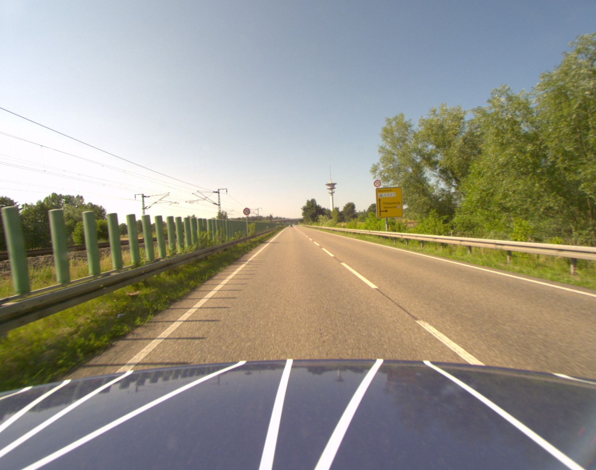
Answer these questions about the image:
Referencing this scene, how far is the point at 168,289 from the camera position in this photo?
6.60 metres

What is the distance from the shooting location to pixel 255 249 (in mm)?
17442

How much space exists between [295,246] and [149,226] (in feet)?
43.2

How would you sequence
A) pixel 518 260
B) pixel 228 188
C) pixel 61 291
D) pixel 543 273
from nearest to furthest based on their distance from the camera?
pixel 61 291 < pixel 543 273 < pixel 518 260 < pixel 228 188

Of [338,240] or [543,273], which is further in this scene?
[338,240]

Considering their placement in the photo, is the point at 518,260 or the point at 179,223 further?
the point at 518,260

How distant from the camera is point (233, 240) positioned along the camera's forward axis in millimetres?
16461

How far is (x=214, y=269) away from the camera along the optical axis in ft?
30.9

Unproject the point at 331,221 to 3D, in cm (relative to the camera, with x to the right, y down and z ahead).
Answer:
(800, -336, 6434)

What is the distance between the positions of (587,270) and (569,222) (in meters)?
6.18

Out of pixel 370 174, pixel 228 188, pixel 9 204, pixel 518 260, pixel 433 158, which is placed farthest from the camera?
pixel 9 204

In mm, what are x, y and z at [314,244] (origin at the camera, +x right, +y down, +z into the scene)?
(1178, 686, 20348)

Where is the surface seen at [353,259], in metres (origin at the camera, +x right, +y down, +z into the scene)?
(2.41, 1.06, 11.74)

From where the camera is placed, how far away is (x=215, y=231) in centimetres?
1277

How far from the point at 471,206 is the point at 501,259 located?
8801 millimetres

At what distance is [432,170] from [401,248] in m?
12.0

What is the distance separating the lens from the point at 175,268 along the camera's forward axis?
7653 mm

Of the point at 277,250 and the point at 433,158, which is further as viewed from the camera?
the point at 433,158

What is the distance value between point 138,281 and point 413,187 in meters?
25.1

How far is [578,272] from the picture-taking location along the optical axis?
7203 mm

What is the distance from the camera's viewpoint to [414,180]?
22.4 m

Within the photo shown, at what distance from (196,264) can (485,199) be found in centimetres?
1689

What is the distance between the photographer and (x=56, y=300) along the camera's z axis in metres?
4.21
